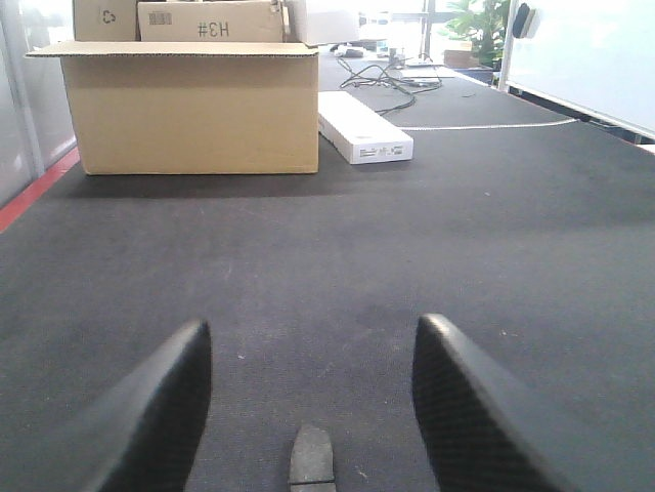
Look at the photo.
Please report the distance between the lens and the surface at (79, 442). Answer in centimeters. ~6.9 cm
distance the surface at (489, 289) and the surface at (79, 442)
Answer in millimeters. ~597 mm
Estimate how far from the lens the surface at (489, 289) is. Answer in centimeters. ~61.2 cm
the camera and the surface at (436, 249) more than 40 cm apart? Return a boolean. true
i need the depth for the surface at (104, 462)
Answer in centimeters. ~6.3 cm
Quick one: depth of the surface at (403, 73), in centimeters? ~216.7 cm
